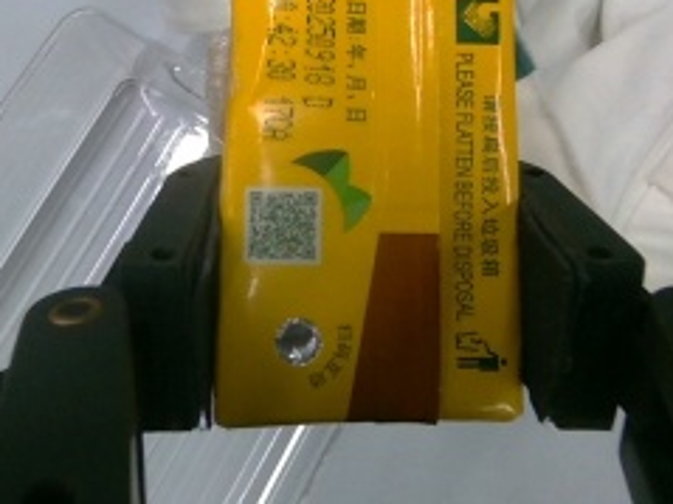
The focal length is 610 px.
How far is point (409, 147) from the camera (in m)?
0.085
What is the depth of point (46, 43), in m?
0.295
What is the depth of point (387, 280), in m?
0.083
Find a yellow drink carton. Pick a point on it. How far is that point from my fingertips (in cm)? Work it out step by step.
Where the fingertips would meet: at (348, 207), depth ≈ 11.4 cm
Yellow drink carton: at (361, 178), depth ≈ 8.4 cm
Forward = object depth − fingertip depth = 8.4 − 11.4 = -3.0 cm
Right of the fingertips ≈ -0.1 cm
Down from the fingertips ≈ -0.6 cm
Straight-line distance = √(forward² + right² + down²) = √((-3.0)² + (-0.1)² + (-0.6)²) = 3.1 cm
